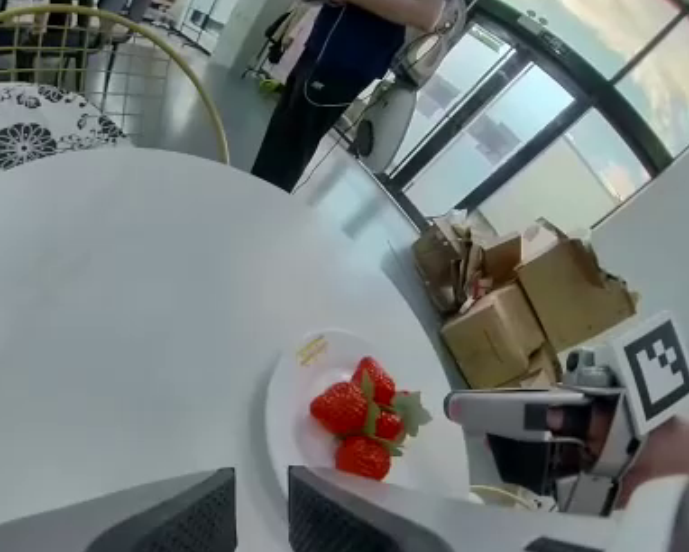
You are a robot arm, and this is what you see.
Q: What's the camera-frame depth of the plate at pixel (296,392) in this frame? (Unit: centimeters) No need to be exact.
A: approx. 17 cm
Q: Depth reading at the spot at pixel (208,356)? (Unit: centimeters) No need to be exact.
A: approx. 15 cm
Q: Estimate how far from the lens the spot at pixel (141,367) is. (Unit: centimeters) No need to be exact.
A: approx. 11 cm
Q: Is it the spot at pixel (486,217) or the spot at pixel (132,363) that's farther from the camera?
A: the spot at pixel (486,217)
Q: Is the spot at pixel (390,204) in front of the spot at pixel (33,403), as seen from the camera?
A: no
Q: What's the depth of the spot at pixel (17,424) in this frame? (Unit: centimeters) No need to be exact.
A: approx. 5 cm
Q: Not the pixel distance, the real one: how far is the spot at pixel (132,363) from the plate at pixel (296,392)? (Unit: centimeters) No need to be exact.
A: approx. 11 cm
